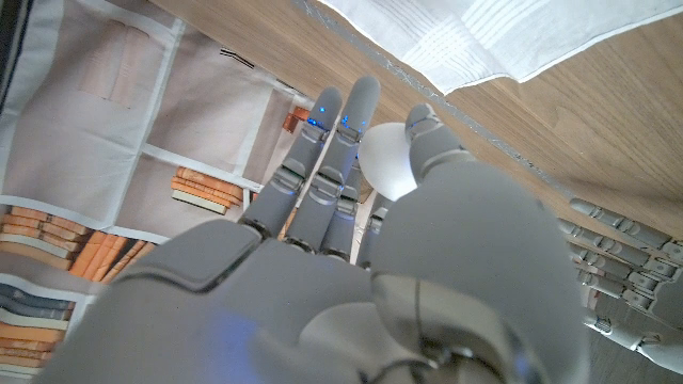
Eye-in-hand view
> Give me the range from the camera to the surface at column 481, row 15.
Close to 16.7 cm.
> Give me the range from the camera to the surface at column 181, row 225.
Close to 46.0 cm.
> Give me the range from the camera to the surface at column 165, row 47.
Close to 41.8 cm.
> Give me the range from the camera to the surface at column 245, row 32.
Close to 35.6 cm.
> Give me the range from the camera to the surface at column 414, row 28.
Close to 20.8 cm.
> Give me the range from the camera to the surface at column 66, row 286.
Close to 42.7 cm.
